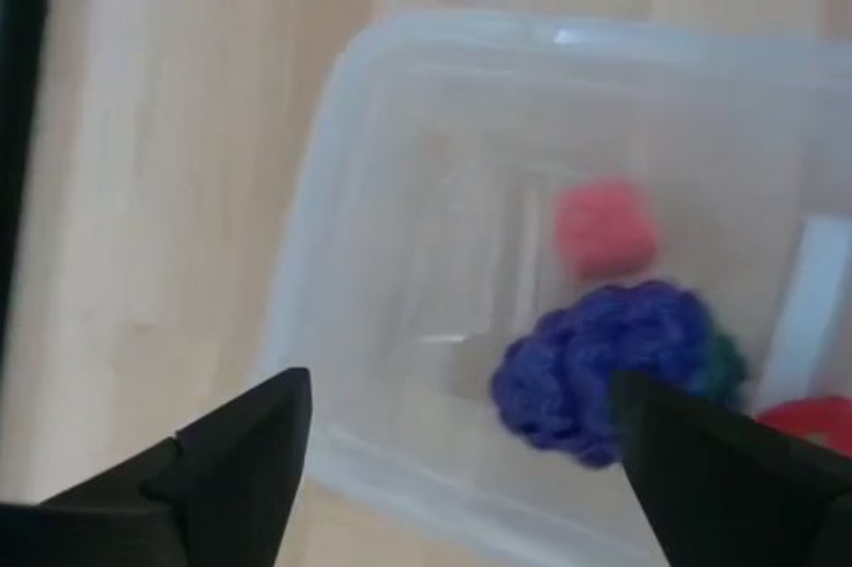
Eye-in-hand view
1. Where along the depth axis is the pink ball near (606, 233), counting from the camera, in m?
The camera is 0.140 metres from the pink ball near (606, 233).
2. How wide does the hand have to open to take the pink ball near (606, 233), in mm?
Roughly 25 millimetres.
